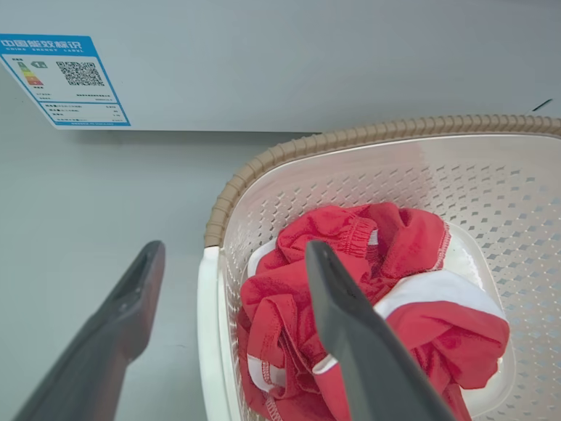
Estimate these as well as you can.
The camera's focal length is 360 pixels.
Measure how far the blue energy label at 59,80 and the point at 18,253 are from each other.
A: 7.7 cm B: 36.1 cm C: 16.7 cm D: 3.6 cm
C

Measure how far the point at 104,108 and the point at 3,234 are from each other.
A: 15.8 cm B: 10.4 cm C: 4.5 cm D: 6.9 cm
A

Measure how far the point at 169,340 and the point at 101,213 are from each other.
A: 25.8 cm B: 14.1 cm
B

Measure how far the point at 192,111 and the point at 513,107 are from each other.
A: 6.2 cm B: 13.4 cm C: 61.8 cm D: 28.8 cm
D

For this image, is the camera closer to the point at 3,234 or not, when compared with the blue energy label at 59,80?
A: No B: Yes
A

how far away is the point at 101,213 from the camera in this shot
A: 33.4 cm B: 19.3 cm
A

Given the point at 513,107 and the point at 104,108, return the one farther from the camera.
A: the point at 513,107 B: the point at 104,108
A

